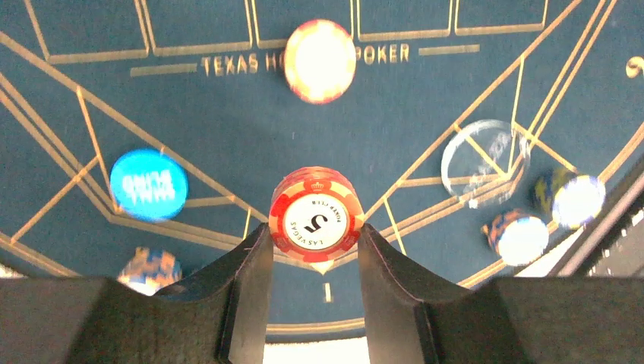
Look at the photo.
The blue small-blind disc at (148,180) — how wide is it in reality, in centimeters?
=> My estimate is 5.1 cm.
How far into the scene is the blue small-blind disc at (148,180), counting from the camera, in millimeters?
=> About 221 mm from the camera.
